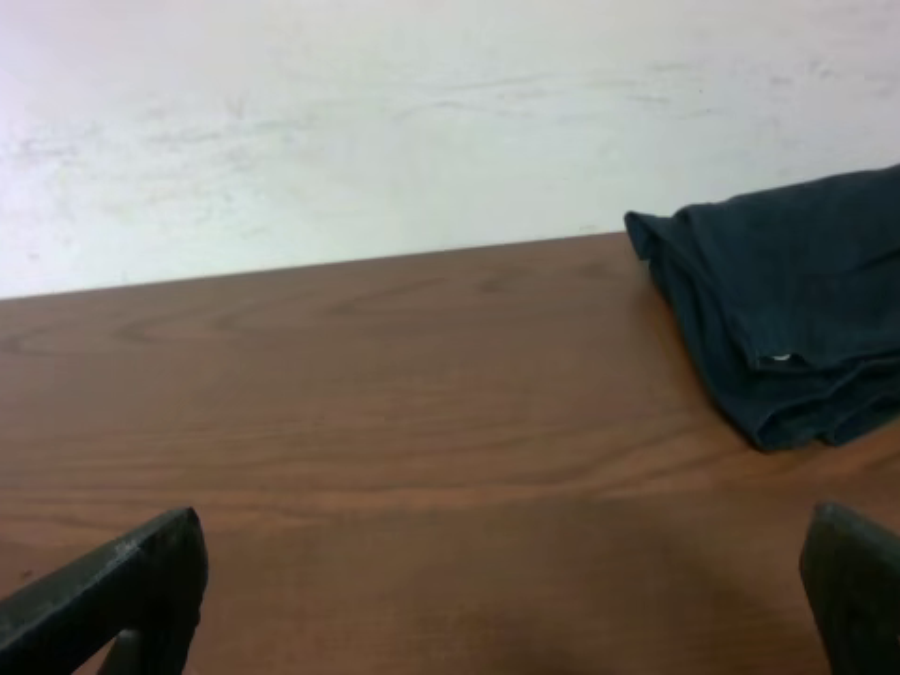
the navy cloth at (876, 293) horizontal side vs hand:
right
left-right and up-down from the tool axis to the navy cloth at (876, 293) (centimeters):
right: 24.5; down: 6.9
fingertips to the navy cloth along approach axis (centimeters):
30.2
